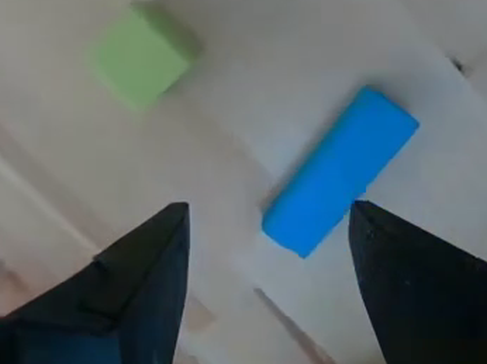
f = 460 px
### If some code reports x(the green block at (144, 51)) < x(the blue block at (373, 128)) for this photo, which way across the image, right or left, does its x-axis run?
Right.

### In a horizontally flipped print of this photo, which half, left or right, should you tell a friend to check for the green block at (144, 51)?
Right.

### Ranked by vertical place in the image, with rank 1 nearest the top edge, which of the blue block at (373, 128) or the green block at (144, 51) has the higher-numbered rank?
The blue block.

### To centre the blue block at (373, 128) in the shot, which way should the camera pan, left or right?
Right.

